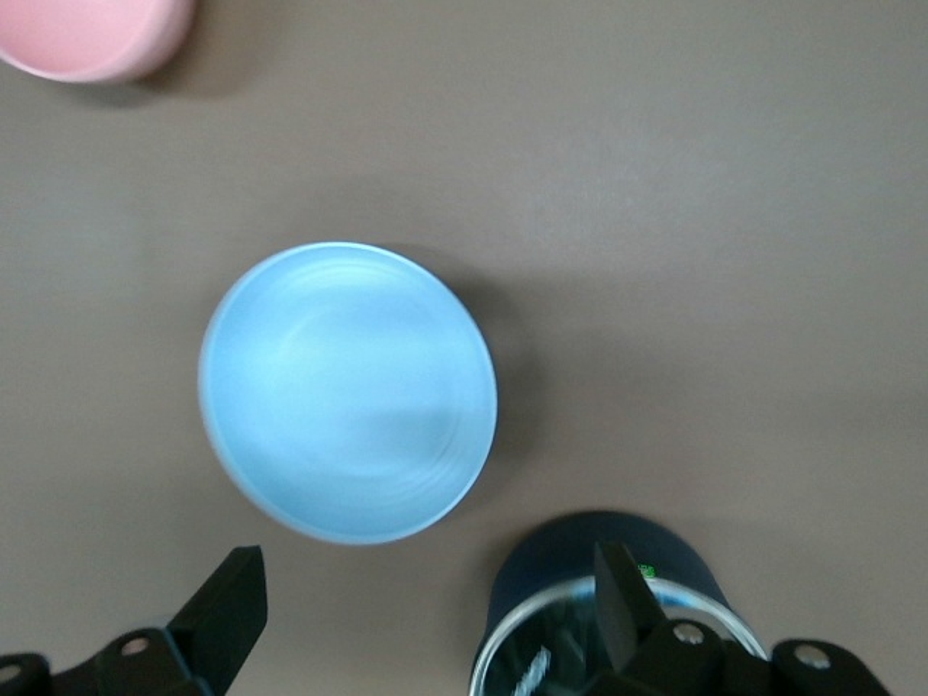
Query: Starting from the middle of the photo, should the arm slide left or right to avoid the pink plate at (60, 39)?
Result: right
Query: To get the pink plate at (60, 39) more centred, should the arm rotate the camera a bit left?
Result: yes
